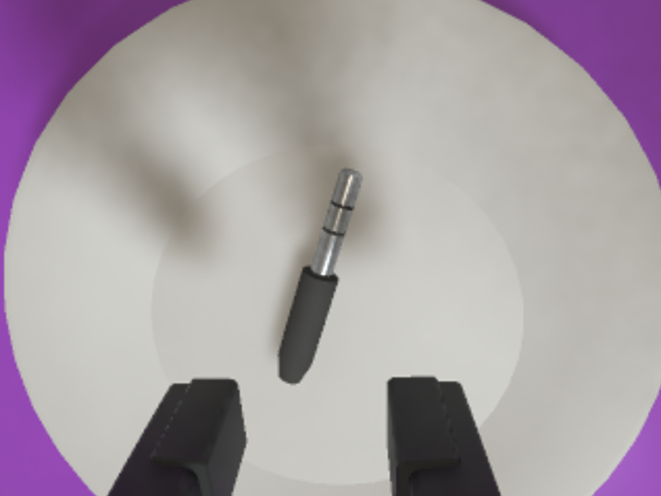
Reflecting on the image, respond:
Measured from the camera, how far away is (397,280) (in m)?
0.151

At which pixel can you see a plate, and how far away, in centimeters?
(434,263), 14.9 centimeters

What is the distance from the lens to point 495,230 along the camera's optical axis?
14.5 centimetres

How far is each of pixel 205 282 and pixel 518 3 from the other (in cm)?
12.2

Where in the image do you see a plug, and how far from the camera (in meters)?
(317, 284), 0.141 meters

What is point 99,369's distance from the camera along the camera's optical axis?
0.514ft

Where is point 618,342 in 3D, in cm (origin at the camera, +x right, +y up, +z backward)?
(8.6, -2.9, -14.0)

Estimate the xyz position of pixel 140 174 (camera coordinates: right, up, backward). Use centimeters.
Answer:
(-5.3, 2.0, -14.0)

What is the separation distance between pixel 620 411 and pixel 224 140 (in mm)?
145

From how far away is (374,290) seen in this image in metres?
0.152

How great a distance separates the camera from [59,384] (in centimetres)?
15.2

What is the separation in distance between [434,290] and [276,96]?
71mm

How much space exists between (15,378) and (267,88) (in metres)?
0.147

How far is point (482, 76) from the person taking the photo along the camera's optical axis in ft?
0.400

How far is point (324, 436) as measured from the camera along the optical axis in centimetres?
16.7

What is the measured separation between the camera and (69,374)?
0.153 meters
